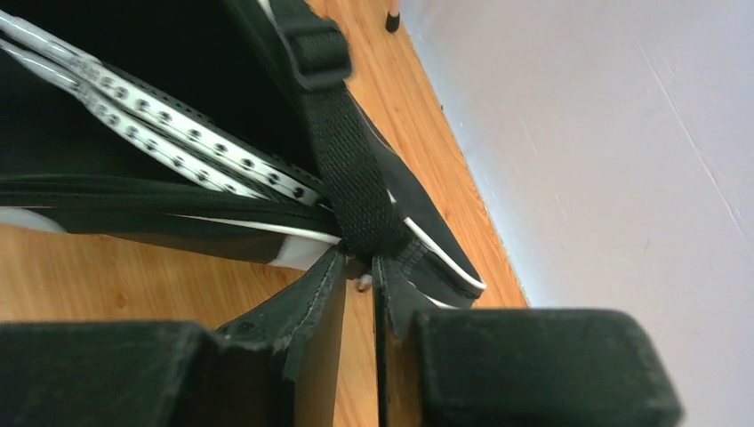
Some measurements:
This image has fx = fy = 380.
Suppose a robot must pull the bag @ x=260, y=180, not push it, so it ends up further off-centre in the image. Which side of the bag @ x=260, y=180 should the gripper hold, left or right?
Left
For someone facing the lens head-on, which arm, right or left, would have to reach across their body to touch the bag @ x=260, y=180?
Left
